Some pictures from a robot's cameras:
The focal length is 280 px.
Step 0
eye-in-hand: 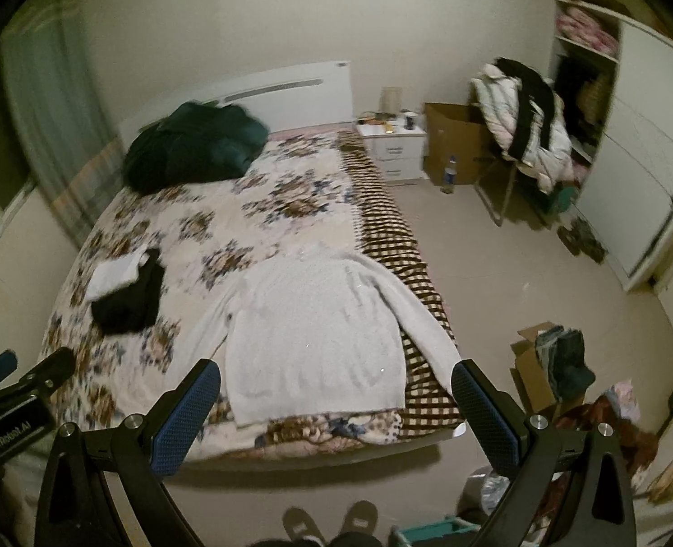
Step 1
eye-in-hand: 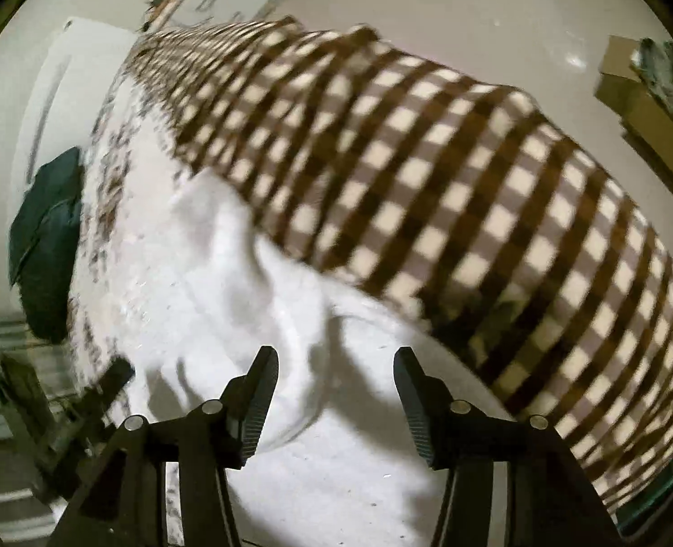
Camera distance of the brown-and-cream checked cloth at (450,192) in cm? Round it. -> 14
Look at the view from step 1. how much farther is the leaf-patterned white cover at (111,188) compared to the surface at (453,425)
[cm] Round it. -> 38
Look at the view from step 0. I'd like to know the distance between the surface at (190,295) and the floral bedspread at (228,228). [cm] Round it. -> 35
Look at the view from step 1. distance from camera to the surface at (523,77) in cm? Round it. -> 12
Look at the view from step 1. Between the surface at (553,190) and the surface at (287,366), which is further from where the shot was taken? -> surface at (287,366)
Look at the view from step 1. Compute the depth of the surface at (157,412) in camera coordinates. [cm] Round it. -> 30
